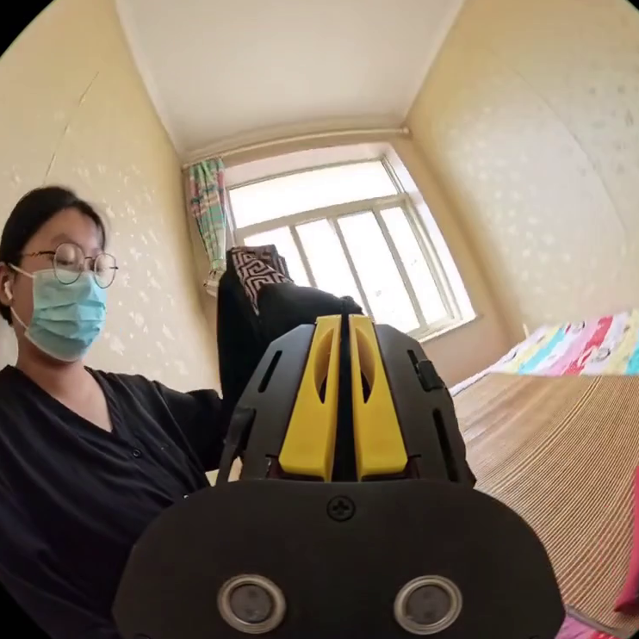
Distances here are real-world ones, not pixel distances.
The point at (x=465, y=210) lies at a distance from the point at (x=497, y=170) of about 0.6 metres.
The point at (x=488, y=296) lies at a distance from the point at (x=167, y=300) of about 2.8 metres.
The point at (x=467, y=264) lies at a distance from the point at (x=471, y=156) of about 1.1 metres.
